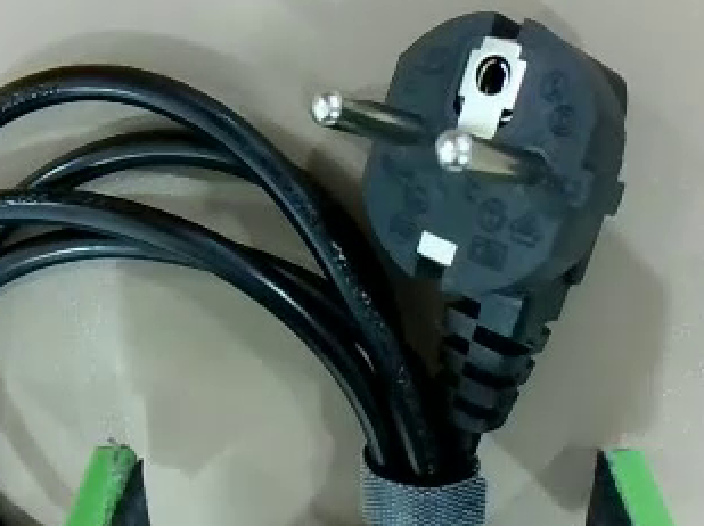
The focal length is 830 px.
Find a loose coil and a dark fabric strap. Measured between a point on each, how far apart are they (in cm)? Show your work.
Loose coil: pixel (388, 376), depth ≈ 13.1 cm
Dark fabric strap: pixel (422, 508), depth ≈ 12.9 cm
Offset in the image plane ≈ 2.2 cm
Depth offset = 13.1 - 12.9 = 0.2 cm
Straight-line distance = √(offset in the image plane² + depth offset²) = √(2.2² + 0.2²) = 2.2 cm
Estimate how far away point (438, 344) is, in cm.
12.9
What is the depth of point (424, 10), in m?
0.124
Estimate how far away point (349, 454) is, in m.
0.155
